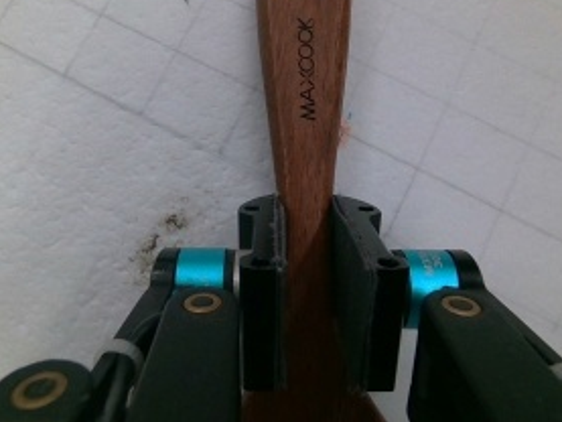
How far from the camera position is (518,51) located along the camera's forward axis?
4.79 inches

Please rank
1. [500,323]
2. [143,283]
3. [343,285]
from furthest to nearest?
[143,283] > [343,285] > [500,323]

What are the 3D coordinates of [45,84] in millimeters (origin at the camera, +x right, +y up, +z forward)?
(-63, 34, 116)

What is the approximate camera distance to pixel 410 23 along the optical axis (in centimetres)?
12.2

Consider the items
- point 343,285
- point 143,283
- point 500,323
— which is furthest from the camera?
point 143,283

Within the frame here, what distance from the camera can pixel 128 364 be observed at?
0.061 m

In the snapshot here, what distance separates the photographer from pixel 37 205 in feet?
0.365

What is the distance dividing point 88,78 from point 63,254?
4.7 cm

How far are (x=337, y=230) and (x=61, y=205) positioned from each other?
0.236 feet

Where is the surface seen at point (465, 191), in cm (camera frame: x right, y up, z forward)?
(4.8, 0.5, 11.6)

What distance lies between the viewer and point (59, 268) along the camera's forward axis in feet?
0.359

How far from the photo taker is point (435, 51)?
0.121 meters

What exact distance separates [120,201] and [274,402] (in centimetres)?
6.2

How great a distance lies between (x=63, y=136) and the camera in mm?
114

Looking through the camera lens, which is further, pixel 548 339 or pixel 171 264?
pixel 548 339

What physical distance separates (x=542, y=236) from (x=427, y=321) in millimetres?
66

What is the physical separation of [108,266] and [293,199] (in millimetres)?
52

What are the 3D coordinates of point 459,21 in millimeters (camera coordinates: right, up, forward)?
(49, 52, 122)

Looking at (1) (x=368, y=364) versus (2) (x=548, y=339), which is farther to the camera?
(2) (x=548, y=339)

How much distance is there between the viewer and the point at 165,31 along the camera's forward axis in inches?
4.67

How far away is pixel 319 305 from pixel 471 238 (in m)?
0.050

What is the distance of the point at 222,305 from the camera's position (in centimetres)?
6.7
